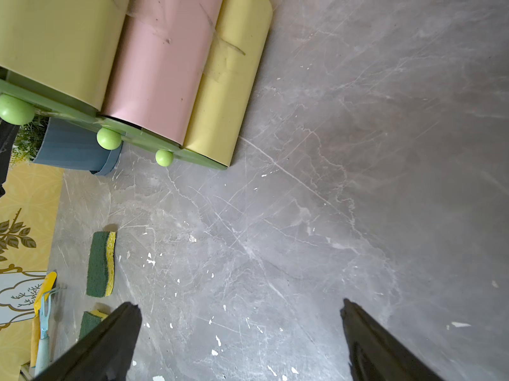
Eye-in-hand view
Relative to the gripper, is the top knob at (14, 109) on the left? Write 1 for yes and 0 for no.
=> 1
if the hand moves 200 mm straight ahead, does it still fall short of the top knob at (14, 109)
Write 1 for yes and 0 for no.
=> 0
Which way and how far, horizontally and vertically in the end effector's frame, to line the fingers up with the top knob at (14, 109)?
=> left: 157 mm and up: 69 mm
